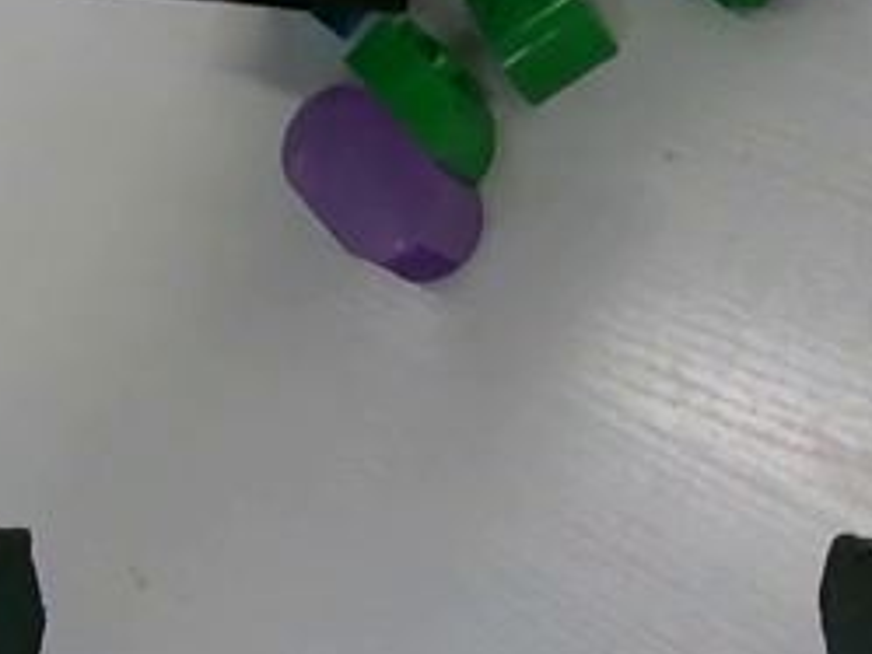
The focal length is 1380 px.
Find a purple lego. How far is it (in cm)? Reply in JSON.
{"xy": [358, 169], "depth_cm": 41.2}
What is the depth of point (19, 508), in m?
0.49
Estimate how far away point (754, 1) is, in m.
0.40
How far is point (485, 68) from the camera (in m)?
0.44
